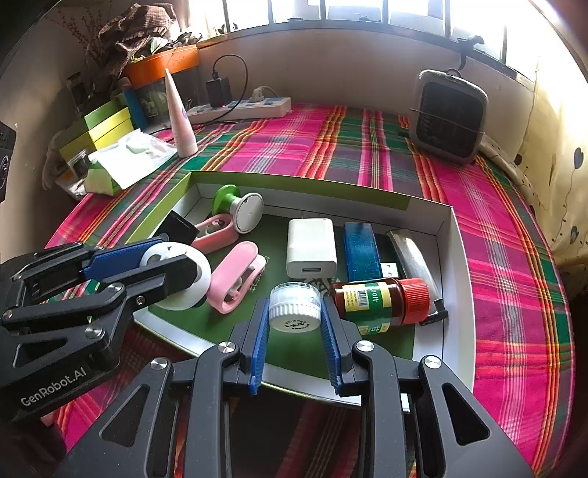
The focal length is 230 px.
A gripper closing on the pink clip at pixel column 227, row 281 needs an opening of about 2.4 centimeters.
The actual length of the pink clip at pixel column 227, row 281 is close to 4.7 centimeters.
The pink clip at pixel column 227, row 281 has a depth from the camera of 13.0 centimeters.
